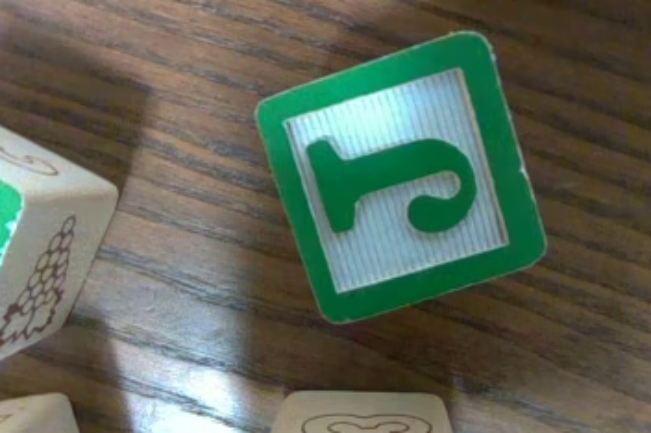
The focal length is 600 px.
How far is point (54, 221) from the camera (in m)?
0.085
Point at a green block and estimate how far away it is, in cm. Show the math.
Pixel: (387, 137)
Edges: (366, 65), (442, 293)
Apparent span = sqrt((442 - 366)^2 + (293 - 65)^2) = 240 px
Physical span ≈ 2.9 cm
Depth = focal length * physical span / apparent span = 600 * 2.9 / 240 = 7.2 cm
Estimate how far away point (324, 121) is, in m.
0.072
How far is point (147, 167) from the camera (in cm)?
10.5
